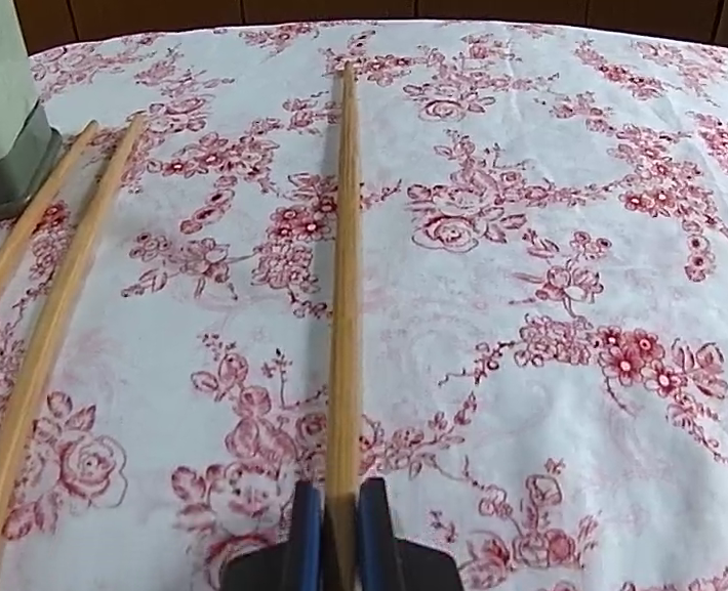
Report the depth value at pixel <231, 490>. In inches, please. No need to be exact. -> Roughly 5 in
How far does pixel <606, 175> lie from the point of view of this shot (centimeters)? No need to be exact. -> Roughly 21 cm
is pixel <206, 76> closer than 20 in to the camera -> Yes
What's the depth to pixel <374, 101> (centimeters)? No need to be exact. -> Roughly 25 cm
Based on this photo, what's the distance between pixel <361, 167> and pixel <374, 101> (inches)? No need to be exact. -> Roughly 2 in
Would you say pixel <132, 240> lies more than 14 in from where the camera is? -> No
